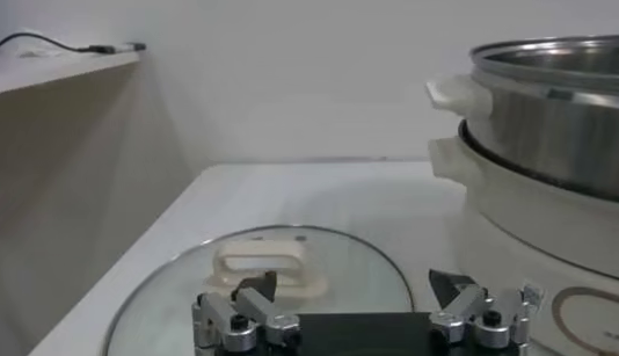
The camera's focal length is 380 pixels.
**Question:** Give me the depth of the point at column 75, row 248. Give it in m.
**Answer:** 0.860 m

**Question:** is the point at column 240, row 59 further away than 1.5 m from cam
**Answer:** no

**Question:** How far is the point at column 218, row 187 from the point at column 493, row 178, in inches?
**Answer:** 18.0 in

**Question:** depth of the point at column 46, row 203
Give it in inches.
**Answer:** 32.2 in

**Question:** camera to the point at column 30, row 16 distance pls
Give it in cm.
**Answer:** 67.3 cm

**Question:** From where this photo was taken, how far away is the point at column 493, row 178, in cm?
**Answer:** 29.4 cm

